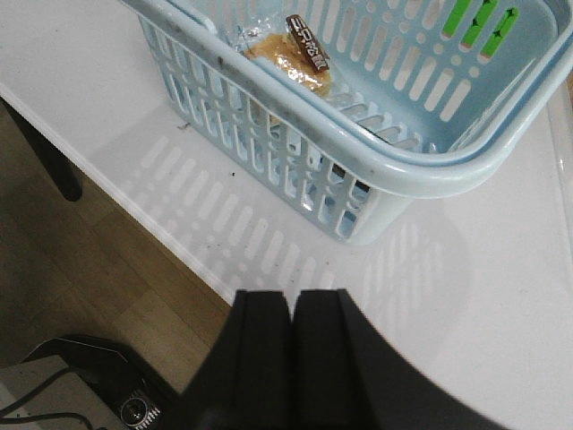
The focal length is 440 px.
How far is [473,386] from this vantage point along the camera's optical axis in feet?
1.180

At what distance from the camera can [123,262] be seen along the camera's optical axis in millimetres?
1260

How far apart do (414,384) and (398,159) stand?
16.6cm

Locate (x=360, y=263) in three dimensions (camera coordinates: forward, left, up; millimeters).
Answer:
(400, -69, -54)

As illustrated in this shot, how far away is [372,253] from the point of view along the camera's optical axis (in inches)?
15.94

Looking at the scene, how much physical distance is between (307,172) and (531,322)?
0.242m

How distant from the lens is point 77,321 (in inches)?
46.43

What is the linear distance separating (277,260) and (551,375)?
9.71 inches

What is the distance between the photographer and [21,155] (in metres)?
1.391

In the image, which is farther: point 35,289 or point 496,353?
point 35,289

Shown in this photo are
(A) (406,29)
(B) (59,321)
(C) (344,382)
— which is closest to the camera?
(C) (344,382)

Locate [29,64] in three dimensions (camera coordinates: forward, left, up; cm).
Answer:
(47.4, 27.1, 15.0)

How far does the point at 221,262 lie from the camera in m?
0.390

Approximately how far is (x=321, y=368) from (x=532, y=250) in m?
0.406

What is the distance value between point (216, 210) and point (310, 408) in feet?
1.135

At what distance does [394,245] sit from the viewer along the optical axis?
41.1cm

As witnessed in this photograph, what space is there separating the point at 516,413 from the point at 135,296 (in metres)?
1.055

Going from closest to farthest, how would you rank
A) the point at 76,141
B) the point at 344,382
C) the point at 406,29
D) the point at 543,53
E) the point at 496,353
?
the point at 344,382 < the point at 543,53 < the point at 496,353 < the point at 406,29 < the point at 76,141

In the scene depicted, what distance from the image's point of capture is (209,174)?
0.428 metres

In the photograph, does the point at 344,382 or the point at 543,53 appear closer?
the point at 344,382

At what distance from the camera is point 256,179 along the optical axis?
427 millimetres

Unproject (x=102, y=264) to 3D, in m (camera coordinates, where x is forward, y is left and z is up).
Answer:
(1.252, 0.512, -0.170)

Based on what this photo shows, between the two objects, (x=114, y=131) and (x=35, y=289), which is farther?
(x=35, y=289)
